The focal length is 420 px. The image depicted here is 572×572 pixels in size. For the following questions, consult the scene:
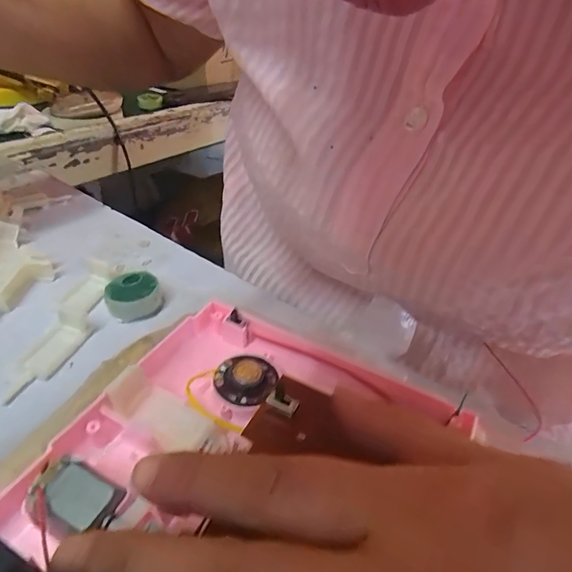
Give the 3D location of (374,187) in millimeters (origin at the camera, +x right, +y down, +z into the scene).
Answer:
(43, -47, 200)

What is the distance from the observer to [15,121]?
18.34 inches

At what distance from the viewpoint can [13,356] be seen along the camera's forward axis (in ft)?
0.735

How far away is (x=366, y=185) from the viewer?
7.96 inches

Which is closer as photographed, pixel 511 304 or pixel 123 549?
pixel 123 549

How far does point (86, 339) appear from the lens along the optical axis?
0.241 meters

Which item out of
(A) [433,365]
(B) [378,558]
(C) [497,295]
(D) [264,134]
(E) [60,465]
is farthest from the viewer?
(A) [433,365]

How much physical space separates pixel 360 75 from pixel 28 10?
0.233 m

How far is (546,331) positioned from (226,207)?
9.36 inches

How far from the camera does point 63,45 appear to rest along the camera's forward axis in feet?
1.000

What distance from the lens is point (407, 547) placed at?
0.088 meters

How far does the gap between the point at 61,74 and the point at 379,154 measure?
258mm

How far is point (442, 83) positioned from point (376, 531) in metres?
0.178

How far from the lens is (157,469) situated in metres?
0.121

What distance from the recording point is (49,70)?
11.87 inches

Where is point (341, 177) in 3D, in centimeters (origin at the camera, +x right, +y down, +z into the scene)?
(2.7, -5.4, 20.6)

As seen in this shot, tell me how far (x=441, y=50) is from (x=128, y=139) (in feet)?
1.327

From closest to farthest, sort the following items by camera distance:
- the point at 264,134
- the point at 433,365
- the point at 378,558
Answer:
the point at 378,558
the point at 264,134
the point at 433,365

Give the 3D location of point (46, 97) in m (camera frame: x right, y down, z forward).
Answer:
(-0.324, -0.254, 0.564)

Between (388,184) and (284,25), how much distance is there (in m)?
0.095

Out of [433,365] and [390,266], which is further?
[433,365]

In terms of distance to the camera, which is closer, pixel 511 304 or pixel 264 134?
pixel 511 304

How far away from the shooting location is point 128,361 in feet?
0.582
